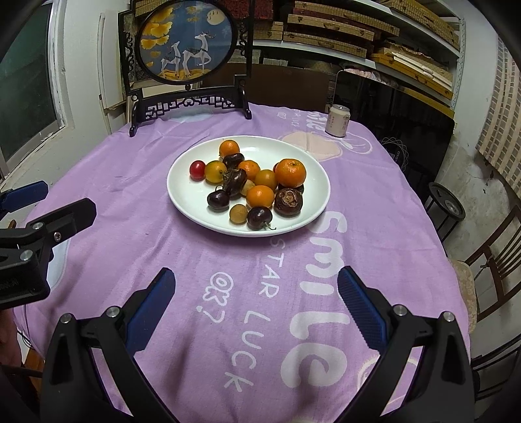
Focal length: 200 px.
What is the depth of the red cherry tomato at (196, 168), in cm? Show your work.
Real size ≈ 3.5 cm
Endpoints: (196, 181), (197, 160)
Size in pixels = sqrt((197 - 196)^2 + (181 - 160)^2) = 21 px
Distance = focal length * real size / size in pixels = 200 * 3.5 / 21 = 33.3 cm
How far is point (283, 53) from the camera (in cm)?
98.1
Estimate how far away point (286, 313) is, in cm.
19.0
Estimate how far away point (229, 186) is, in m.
0.279
